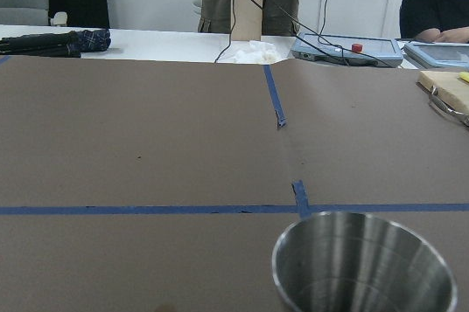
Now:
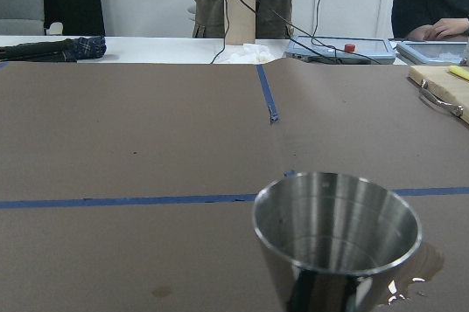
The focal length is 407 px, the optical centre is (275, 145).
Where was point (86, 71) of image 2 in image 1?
[90, 67]
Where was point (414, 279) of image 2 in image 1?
hidden
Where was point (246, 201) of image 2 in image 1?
[253, 213]
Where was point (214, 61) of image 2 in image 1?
[220, 58]
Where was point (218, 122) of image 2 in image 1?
[224, 126]
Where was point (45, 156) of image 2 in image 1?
[48, 158]
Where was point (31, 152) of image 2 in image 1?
[33, 154]
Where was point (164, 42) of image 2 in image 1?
[170, 36]
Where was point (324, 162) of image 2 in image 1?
[332, 173]
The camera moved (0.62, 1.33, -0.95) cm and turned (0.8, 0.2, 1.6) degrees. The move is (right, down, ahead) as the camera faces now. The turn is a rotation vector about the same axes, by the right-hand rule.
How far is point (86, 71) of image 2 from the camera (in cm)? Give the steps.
Same point in image 1: (90, 67)
Lens distortion: small
With the camera's turn undone = (90, 67) rotated by (-0.8, -0.2, -1.6) degrees = (87, 78)
Parallax in y = 78 − 71 = 7 px, too small to triangulate
Depth ≈ 62.9 cm
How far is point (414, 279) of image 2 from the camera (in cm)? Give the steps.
Same point in image 1: hidden, so can't triangulate
Depth ≈ 25.8 cm
